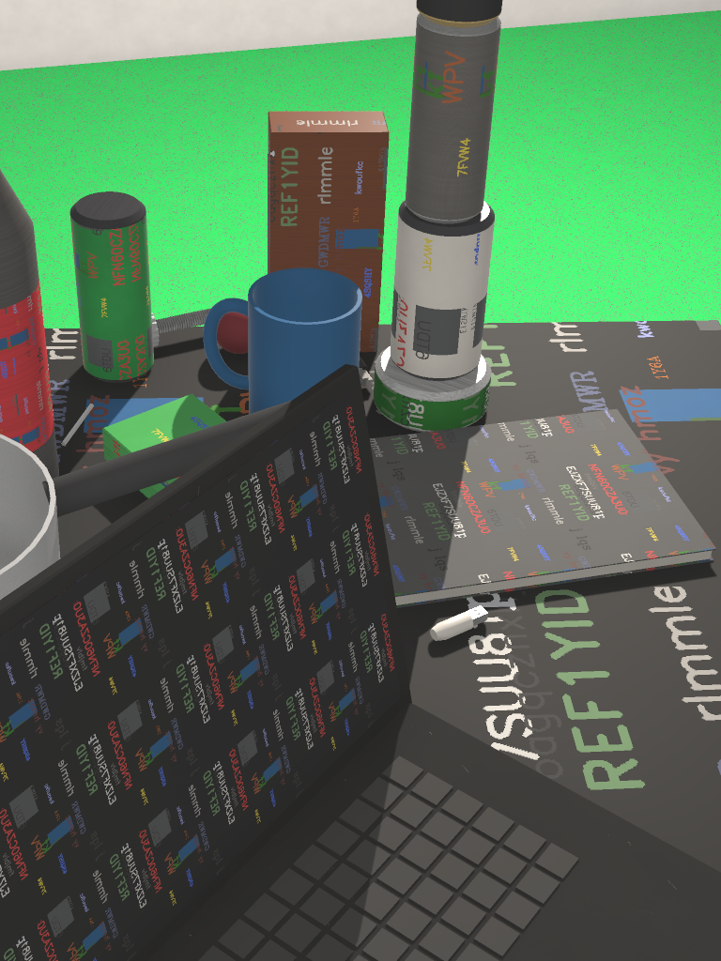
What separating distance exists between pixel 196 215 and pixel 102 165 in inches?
13.67

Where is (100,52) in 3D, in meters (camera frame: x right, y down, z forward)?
(-0.714, -1.179, 4.030)

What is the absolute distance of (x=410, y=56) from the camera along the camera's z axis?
13.688 ft

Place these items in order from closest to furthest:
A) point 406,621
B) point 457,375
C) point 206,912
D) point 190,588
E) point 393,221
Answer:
1. point 190,588
2. point 206,912
3. point 406,621
4. point 457,375
5. point 393,221

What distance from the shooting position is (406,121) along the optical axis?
12.472 ft

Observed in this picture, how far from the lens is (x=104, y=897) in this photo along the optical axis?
2.131 feet

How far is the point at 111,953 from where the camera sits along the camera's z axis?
66.0 centimetres

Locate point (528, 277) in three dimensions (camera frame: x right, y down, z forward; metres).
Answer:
(0.361, -0.438, 3.156)

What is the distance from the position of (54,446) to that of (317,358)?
0.18m

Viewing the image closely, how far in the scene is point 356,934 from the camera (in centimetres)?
69.7

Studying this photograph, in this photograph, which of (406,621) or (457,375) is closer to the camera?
(406,621)

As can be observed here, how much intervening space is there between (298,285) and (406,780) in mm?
399

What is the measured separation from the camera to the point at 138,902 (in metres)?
0.67

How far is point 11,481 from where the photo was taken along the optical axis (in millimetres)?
884

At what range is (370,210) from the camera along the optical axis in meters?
1.07

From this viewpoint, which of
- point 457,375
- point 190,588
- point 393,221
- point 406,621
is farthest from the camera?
point 393,221

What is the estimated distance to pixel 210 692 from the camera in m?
0.68

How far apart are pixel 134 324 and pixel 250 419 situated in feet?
0.81

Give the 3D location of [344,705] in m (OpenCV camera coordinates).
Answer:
(-0.009, 0.118, 0.771)

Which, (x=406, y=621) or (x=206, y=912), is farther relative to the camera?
(x=406, y=621)

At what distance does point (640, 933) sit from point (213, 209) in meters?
2.82

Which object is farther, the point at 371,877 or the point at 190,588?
the point at 371,877

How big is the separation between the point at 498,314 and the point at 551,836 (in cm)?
233.9
